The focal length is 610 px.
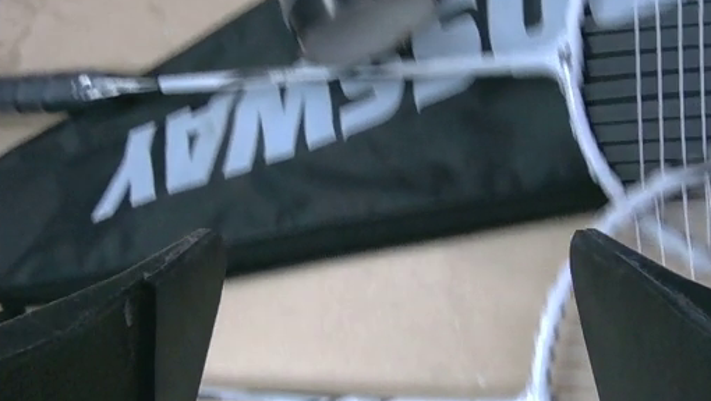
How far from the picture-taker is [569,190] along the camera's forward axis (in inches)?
10.05

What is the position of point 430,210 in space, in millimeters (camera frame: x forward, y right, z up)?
(282, 35, -5)

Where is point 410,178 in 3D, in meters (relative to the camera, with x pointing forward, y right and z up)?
(0.289, 0.027, 0.010)

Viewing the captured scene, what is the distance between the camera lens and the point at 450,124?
284mm

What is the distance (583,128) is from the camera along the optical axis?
0.811ft

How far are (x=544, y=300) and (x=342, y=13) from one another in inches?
5.90

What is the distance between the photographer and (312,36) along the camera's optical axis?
0.845 ft

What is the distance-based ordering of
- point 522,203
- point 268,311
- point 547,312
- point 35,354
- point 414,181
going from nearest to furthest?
point 35,354 → point 547,312 → point 522,203 → point 414,181 → point 268,311

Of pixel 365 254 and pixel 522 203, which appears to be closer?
pixel 522 203

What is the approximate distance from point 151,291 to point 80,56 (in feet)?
1.12

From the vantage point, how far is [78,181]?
367 millimetres

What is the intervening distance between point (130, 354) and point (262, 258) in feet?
0.68

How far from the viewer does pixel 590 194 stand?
251 mm

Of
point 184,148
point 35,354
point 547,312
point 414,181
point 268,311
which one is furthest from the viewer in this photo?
point 184,148

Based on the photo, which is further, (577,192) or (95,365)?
(577,192)

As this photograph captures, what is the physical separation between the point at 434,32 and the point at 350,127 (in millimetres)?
63

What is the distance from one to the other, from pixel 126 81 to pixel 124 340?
273 millimetres

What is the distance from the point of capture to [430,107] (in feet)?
0.95

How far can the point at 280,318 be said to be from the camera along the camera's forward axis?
1.022 feet

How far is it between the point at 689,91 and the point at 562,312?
0.10 m

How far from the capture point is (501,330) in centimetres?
26.6

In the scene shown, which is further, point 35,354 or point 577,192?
point 577,192

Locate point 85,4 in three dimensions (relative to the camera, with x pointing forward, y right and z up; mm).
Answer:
(406, -176, 129)
